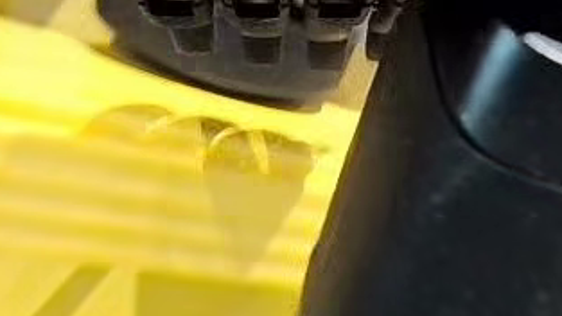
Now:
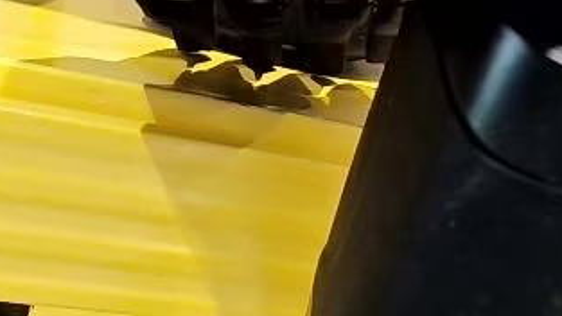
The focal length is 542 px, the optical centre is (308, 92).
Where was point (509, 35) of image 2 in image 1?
on the gripper
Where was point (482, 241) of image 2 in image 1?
on the gripper
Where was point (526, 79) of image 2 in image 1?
on the gripper
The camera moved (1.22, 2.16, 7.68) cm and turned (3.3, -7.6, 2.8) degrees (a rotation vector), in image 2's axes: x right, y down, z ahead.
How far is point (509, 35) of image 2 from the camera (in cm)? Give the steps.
In image 1: it moves with the camera, so can't triangulate
Depth: about 5.7 cm
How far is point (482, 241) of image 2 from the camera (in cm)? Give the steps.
In image 1: it moves with the camera, so can't triangulate
Depth: about 6.6 cm
